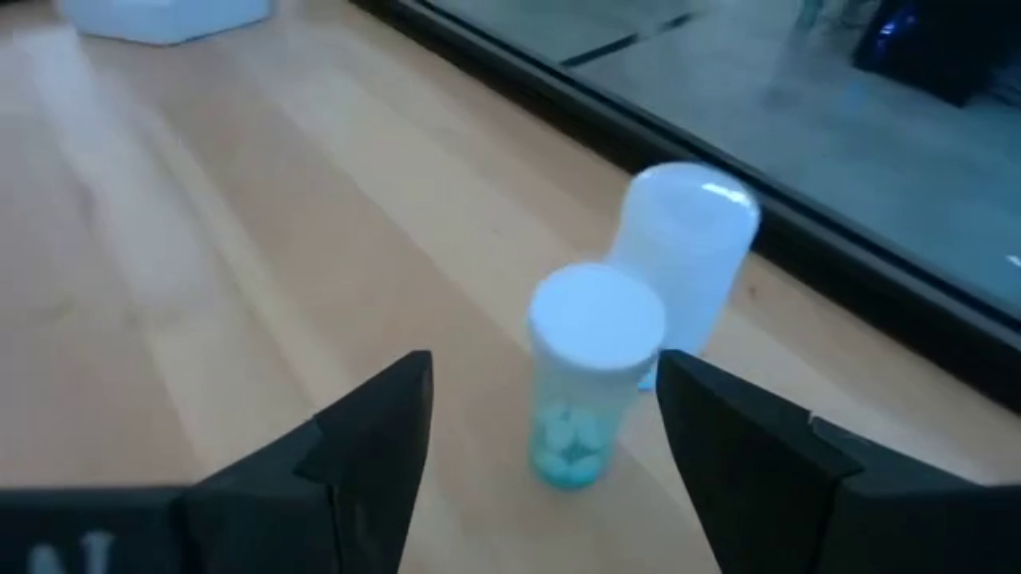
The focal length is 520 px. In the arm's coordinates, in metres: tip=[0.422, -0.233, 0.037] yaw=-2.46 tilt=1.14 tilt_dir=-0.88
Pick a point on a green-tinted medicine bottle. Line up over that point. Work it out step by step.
Green-tinted medicine bottle: pixel (578, 391)
Where the gripper would land: (557, 370)
Offset right in the picture: about 0.004 m
Offset up in the picture: about -0.007 m
Picture right, in the arm's axes = (cos(yaw), sin(yaw)) = (cos(-2.46), sin(-2.46)) = (-0.777, -0.630)
Picture up, in the arm's axes = (-sin(yaw), cos(yaw)) = (0.630, -0.777)
Move = offset right * picture right + offset up * picture up = 0.004 * (-0.777, -0.630) + (-0.007) * (0.630, -0.777) = (-0.008, 0.003) m
New position = tip + move = (0.422, -0.233) + (-0.008, 0.003) = (0.414, -0.230) m
Distance to move = sqrt((-0.008)^2 + 0.003^2) = 0.009 m
Lined up before moving (within 0.02 m)? 0.009 < 0.02, so yes
